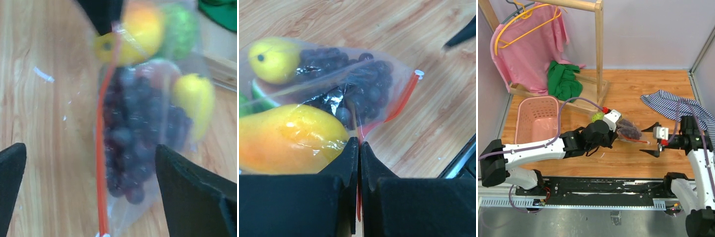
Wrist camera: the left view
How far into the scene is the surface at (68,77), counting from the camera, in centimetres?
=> Approx. 37.1 centimetres.
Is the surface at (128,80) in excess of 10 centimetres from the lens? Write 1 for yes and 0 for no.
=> 1
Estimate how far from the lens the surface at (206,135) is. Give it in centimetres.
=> Approx. 42.9 centimetres.
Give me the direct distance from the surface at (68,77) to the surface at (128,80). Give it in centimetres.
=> Approx. 16.0 centimetres.
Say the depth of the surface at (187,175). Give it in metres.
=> Approx. 0.100 metres.
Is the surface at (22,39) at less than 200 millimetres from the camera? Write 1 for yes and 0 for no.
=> 0
